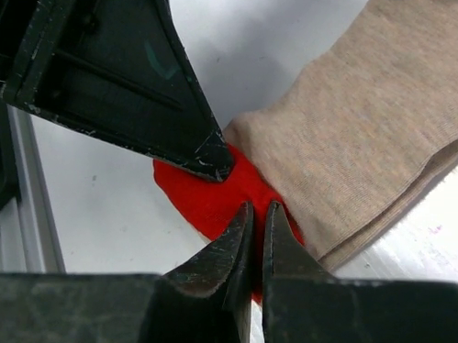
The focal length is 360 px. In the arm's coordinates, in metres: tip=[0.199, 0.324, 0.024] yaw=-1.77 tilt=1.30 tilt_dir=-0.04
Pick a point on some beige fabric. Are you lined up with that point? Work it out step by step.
Beige fabric: pixel (442, 54)
Going straight down, the gripper lands at: (284, 221)
Gap right in the image ≈ 0.077 m
Gap up in the image ≈ 0.059 m
Image right, in the arm's axes = (cos(yaw), sin(yaw)) = (cos(-1.77), sin(-1.77)) = (-0.198, -0.980)
Image up, in the arm's axes = (-sin(yaw), cos(yaw)) = (0.980, -0.198)
Move = gap right · image right + gap up · image up = 0.077 · (-0.198, -0.980) + 0.059 · (0.980, -0.198) = (0.043, -0.087) m
Goal = tip + move = (0.199, 0.324) + (0.043, -0.087) = (0.242, 0.237) m
Distance to move = √(0.043² + (-0.087)²) = 0.097 m
Lined up (within 0.02 m)? 0.097 ≥ 0.02, so no
